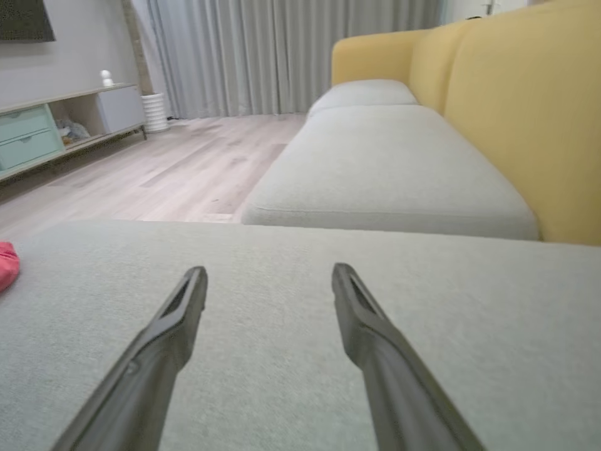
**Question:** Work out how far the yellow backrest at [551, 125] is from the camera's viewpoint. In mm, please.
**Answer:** 620 millimetres from the camera.

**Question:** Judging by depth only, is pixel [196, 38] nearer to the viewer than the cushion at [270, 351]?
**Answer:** no

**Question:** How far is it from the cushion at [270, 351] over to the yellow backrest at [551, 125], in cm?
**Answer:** They're about 67.3 centimetres apart.

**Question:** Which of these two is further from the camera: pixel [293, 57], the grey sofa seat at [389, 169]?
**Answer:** The farther one is pixel [293, 57].

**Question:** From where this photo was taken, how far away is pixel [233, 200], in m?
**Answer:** The depth is 1.520 metres.

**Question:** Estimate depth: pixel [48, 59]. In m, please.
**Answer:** 2.191 metres or so.

